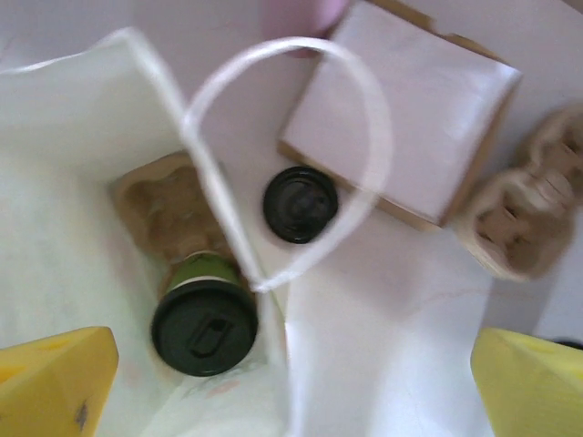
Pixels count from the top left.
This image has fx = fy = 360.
If a crop box centered on the round black plastic lid seen at [204, 328] were slid until it was centered on the loose round black lid seen at [301, 203], would it slide left or right? -> Right
Panning which way, left or right, would be a mistake if you want the pale pulp cup carrier centred in the shot? -> Left
If this picture were projected onto a screen, which side would the brown moulded pulp tray seen at [164, 205] be on for the audience in front: right or left? -> Left
To help a person at the camera spot the loose round black lid seen at [301, 203], should I tell them it's left or right of the pale pulp cup carrier? -> Left
Pulling the round black plastic lid seen at [204, 328] to centre it in the picture: is the leading edge its right or left side? -> Right
If the photo is trimmed a little at a time from the top, which of the round black plastic lid seen at [204, 328] or the loose round black lid seen at [301, 203] gets cut off first? -> The loose round black lid
